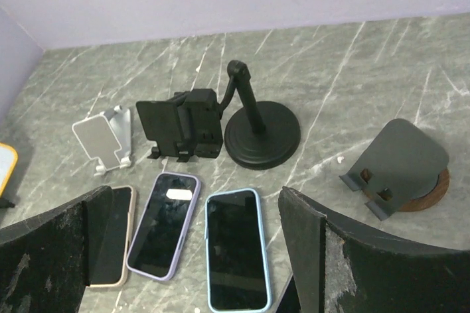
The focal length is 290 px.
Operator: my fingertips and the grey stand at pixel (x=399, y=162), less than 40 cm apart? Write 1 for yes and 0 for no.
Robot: 1
